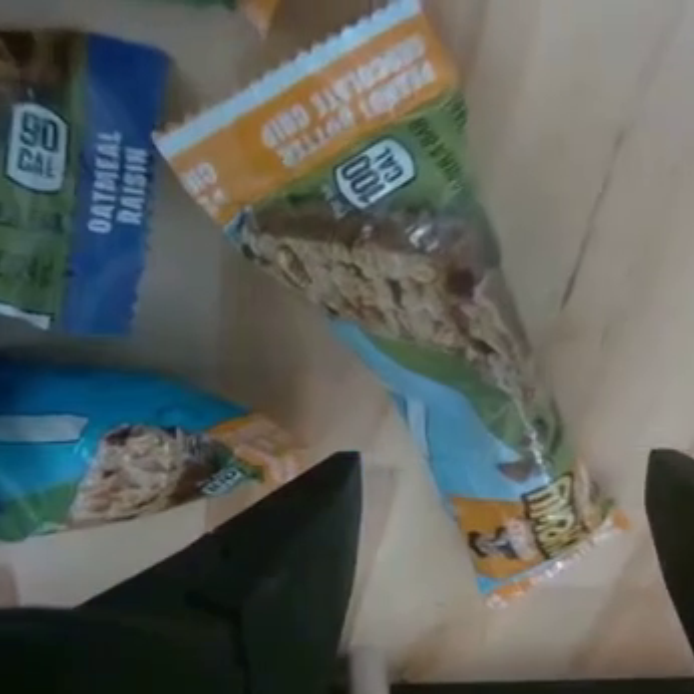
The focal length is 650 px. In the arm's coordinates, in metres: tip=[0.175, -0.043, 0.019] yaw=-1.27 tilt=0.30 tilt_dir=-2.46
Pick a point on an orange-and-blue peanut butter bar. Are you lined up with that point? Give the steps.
Orange-and-blue peanut butter bar: pixel (424, 311)
Going straight down, the gripper lands at: (486, 402)
Offset right in the picture ≈ -0.011 m
Offset up in the picture ≈ 0.021 m
Picture right, in the arm's axes = (cos(yaw), sin(yaw)) = (cos(-1.27), sin(-1.27)) = (0.296, -0.955)
Picture up, in the arm's axes = (-sin(yaw), cos(yaw)) = (0.955, 0.296)
Move = offset right * picture right + offset up * picture up = -0.011 * (0.296, -0.955) + 0.021 * (0.955, 0.296) = (0.017, 0.017) m
Goal = tip + move = (0.175, -0.043) + (0.017, 0.017) = (0.192, -0.026) m
Length of the move = sqrt(0.017^2 + 0.017^2) = 0.024 m
Lined up (within 0.02 m)? 0.024 >= 0.02, so no
